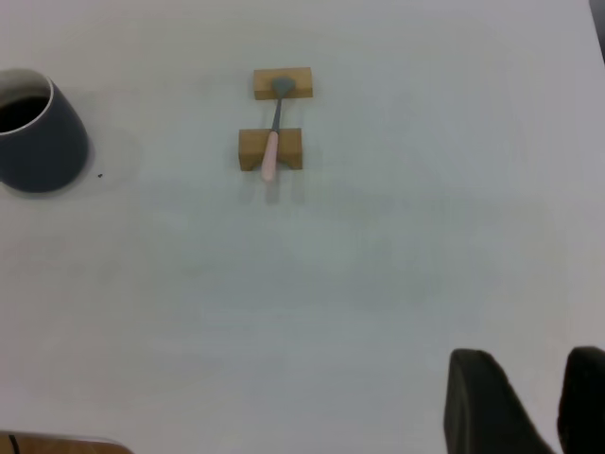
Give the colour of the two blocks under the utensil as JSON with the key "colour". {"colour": "brown"}
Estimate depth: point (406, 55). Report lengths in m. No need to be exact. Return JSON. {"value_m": 0.62}
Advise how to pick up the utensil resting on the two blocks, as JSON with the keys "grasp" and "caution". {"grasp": "close the jaws across the thin handle between the two blocks", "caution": "lift straight up gently so the blocks are not knocked"}
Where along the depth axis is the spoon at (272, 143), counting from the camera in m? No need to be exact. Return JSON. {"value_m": 0.53}
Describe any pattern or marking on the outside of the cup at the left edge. The outside of the cup is a plain dark colour with no visible pattern.
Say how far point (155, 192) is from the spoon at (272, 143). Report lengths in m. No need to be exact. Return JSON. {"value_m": 0.12}
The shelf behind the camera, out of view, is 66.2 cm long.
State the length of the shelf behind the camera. The shelf behind the camera is 66.2 cm long.
